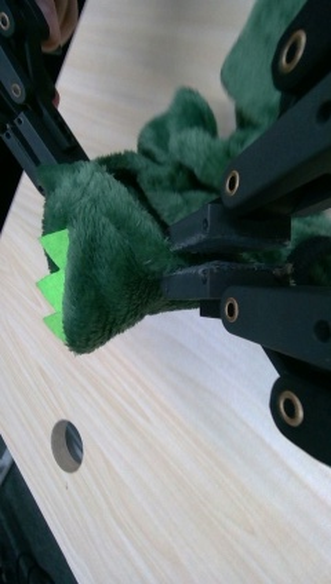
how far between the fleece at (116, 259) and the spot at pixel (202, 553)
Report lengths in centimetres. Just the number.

23.1

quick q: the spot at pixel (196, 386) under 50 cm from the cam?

yes

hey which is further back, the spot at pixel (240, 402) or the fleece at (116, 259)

spot at pixel (240, 402)

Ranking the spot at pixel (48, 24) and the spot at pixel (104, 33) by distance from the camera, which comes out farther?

spot at pixel (104, 33)

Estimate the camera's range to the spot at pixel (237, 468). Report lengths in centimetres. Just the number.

19.9

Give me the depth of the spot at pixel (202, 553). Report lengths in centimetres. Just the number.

21.0

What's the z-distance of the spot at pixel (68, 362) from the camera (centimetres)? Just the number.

30.3

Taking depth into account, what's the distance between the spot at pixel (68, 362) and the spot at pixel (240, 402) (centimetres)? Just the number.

18.1

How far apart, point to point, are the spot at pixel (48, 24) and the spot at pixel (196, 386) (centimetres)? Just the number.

21.7

